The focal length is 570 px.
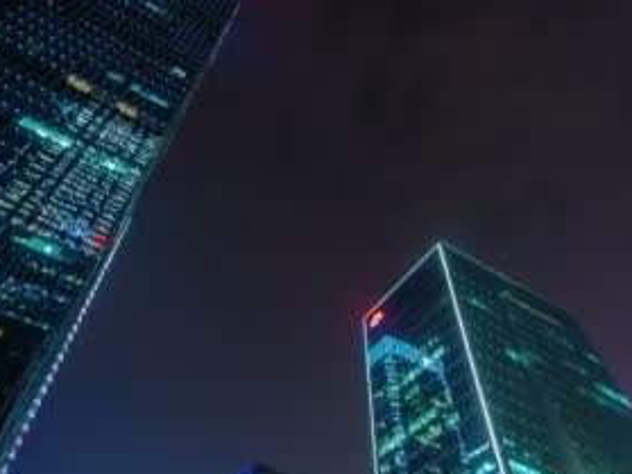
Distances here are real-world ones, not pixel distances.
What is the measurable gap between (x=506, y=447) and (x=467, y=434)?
645cm

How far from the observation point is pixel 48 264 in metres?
56.2

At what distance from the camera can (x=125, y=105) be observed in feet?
259

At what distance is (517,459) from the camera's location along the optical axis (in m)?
72.8

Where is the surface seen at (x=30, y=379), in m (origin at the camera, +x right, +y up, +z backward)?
(-25.01, -12.63, -49.32)

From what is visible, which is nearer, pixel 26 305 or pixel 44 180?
pixel 26 305

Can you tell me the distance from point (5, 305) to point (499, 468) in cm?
5911

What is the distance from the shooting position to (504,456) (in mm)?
71709

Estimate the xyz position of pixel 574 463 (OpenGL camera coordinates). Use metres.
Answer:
(35.20, -31.03, -76.53)

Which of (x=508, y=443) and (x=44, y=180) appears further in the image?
(x=508, y=443)

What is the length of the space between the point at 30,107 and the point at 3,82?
4281 mm

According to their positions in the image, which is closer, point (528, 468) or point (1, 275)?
point (1, 275)

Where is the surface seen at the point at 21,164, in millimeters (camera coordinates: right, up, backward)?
(-31830, 7675, -61845)

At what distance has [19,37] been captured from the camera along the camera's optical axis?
74.6 meters

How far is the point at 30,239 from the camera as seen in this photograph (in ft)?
186

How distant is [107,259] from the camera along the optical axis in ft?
213

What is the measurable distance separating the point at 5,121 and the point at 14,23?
64.3ft

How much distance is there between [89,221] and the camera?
63.1 m

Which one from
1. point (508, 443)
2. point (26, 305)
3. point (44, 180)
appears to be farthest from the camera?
point (508, 443)

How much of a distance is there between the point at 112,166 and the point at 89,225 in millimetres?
11278

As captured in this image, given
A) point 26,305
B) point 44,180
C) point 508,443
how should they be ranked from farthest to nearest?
point 508,443
point 44,180
point 26,305

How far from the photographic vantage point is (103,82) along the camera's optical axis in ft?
261

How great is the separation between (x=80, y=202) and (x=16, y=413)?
77.6 ft
